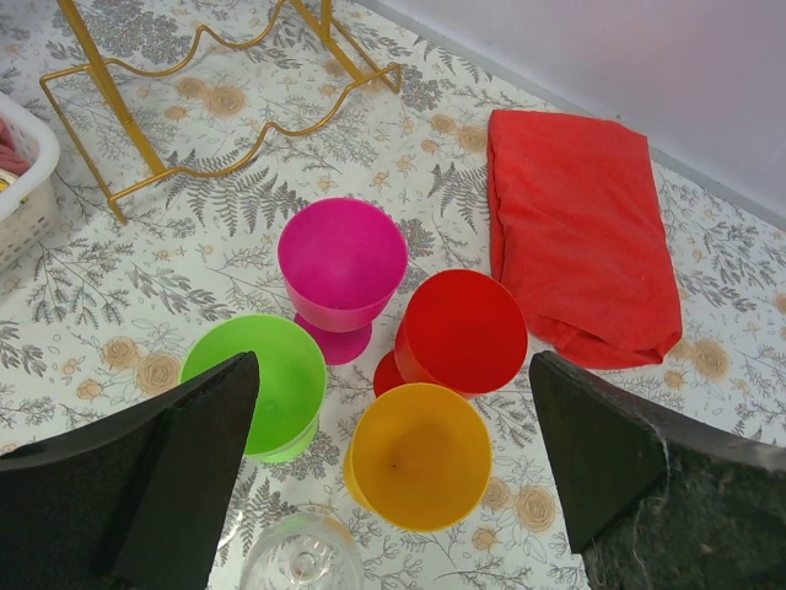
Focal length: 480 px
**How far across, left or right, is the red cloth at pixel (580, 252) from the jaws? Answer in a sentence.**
It comes to 18.9 cm right.

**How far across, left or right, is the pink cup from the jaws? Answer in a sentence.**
It comes to 4.3 cm left.

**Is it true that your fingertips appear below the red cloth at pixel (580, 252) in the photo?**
Yes.

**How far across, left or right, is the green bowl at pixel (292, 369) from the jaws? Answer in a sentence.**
It comes to 7.1 cm left.

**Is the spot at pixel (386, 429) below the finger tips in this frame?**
Yes.

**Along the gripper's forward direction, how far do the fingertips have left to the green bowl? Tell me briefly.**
Roughly 9.3 cm.

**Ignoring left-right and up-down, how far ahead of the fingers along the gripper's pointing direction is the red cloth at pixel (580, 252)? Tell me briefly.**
Estimated 27.7 cm.

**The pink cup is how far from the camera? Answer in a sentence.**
The depth is 37.2 cm.

